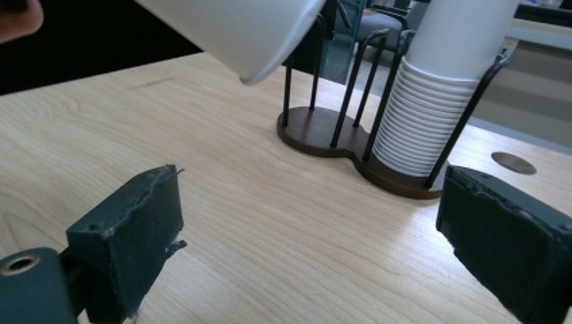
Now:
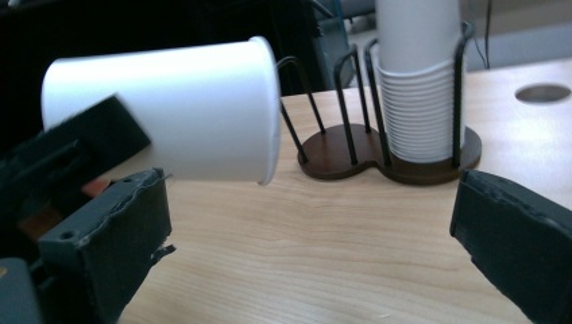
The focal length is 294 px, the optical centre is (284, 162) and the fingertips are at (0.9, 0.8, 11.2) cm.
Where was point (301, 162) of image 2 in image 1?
[280, 124]
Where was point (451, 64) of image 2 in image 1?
[475, 84]
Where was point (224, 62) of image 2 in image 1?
out of view
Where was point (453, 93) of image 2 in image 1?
[462, 115]
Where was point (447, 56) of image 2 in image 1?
[475, 75]
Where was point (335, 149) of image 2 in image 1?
[317, 127]
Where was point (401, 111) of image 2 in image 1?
[404, 110]
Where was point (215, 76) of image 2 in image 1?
out of view
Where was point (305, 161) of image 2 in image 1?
[285, 124]
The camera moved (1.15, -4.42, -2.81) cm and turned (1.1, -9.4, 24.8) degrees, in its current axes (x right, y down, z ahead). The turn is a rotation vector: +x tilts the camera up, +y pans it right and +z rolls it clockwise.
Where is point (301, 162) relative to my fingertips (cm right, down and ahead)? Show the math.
Same point in image 1: (280, 124)
Lens distortion: small
With the camera's turn undone = (280, 124) rotated by (-1.1, 9.4, -24.8) degrees = (312, 124)
Shift in y = 124 - 162 = -38 px
Pixels from centre = 124 - 162 = -38 px
Depth = (focal length * move down - pixels from centre * move ahead) / shift = (294 * (-4.42) - (-38) * (-2.81)) / (-38) = (-1299.48 - 106.78) / (-38) = -1406.26 / (-38) = 37.0 cm
Right of the camera = (x - centre x) * depth / focal length = (301 - 284) * 37.0 / 294 = 2.1 cm
Down from the camera = (y - centre y) * depth / focal length = (162 - 162) * 37.0 / 294 = 0.0 cm
Offset = (right, down, depth) - fingertips = (2.1, 0.0, 37.0) - (0.9, 0.8, 11.2) = (1.2, -0.8, 25.8) cm
Between the fingers? no
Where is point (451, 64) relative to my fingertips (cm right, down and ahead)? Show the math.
Same point in image 1: (475, 84)
Lens distortion: small
With the camera's turn undone = (475, 84) rotated by (-1.1, 9.4, -24.8) degrees = (491, -11)
Shift in y = -11 - 64 = -75 px
Pixels from centre = -11 - 162 = -173 px
Depth = (focal length * move down - pixels from centre * move ahead) / shift = (294 * (-4.42) - (-173) * (-2.81)) / (-75) = (-1299.48 - 486.13) / (-75) = -1785.61 / (-75) = 23.8 cm
Right of the camera: about 13.6 cm
Down from the camera: about -8.1 cm
Offset = (right, down, depth) - fingertips = (13.6, -8.1, 23.8) - (0.9, 0.8, 11.2) = (12.7, -8.9, 12.6) cm
Between the fingers? no
